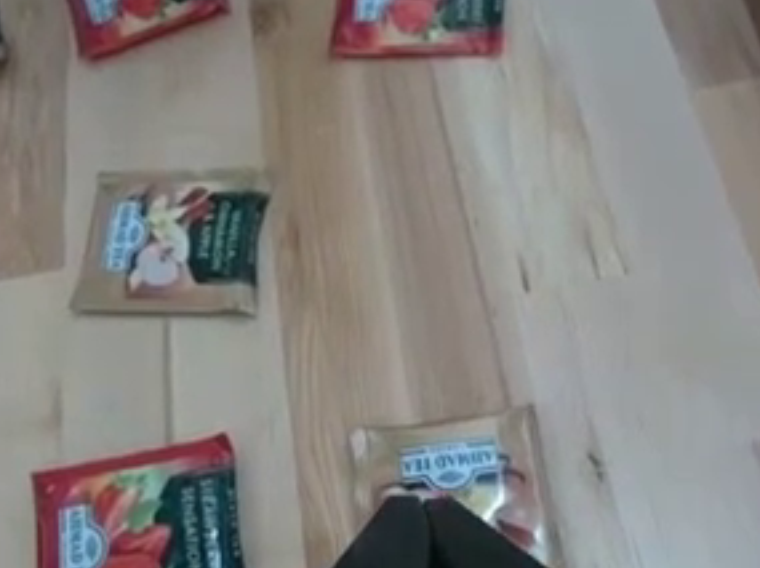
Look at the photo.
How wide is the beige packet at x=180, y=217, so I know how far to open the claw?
71 mm
